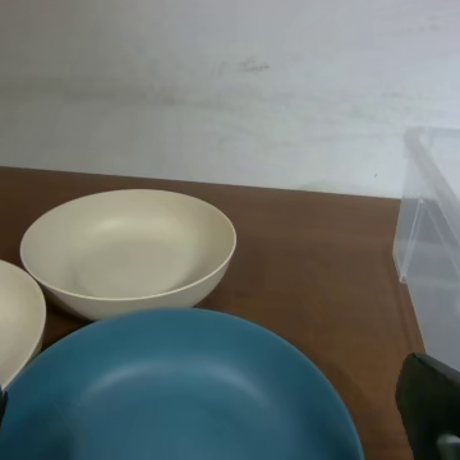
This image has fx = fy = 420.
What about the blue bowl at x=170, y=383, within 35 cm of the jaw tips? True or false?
true
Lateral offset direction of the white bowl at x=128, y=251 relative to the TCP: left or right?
left
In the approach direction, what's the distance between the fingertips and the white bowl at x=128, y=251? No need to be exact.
13 in
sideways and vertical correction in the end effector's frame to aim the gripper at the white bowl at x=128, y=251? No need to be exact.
left: 3 in, down: 6 in
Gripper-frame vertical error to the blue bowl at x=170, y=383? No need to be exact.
down: 6 in
